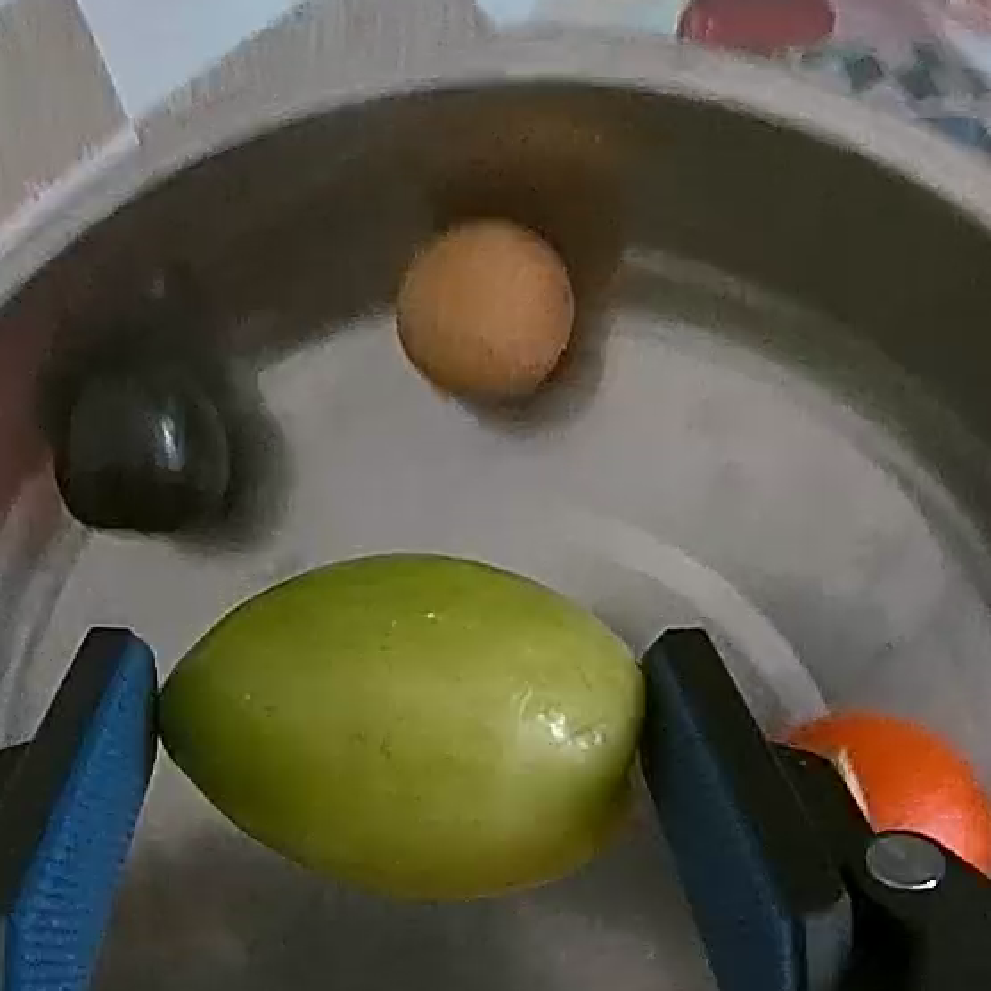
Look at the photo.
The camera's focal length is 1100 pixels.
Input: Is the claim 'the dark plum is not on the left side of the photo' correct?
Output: No
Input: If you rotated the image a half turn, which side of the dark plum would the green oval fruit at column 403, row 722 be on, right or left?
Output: Left
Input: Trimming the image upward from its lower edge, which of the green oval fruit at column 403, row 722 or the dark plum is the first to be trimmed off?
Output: The green oval fruit
